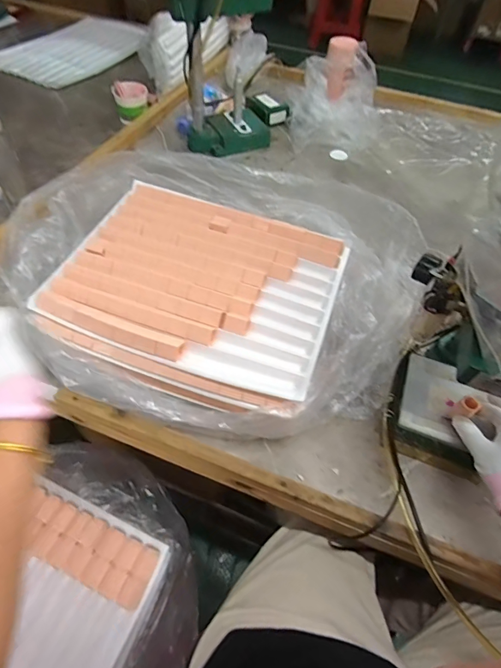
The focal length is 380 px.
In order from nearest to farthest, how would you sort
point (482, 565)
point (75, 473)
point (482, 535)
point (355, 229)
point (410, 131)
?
point (482, 565) < point (482, 535) < point (75, 473) < point (355, 229) < point (410, 131)

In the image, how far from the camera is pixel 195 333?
1.626 feet

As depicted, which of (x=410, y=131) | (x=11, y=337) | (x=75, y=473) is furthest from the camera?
(x=410, y=131)

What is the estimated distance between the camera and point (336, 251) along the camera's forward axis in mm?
599

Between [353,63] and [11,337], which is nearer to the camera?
[11,337]

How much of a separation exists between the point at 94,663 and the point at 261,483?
1.069 ft

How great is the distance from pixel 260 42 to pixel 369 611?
129.3 centimetres

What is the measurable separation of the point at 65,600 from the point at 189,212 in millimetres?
595

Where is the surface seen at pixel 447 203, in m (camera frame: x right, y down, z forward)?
(0.439, -0.290, 0.849)

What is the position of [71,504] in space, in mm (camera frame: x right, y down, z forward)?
(-274, 261, 582)

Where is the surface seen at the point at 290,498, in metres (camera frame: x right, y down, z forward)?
(0.048, 0.201, 0.465)

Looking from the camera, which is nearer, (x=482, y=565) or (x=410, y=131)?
(x=482, y=565)

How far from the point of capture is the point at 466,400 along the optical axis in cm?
48.4

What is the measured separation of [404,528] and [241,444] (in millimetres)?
219

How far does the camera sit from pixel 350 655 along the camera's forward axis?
1.337 feet

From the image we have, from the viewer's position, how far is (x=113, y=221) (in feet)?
1.967

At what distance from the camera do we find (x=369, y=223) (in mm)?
757

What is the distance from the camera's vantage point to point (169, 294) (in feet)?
1.731

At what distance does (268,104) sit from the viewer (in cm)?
99.2

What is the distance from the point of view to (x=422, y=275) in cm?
52.7

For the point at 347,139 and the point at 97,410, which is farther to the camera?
the point at 347,139

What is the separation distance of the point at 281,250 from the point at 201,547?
31.91 inches

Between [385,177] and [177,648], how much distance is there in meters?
0.989
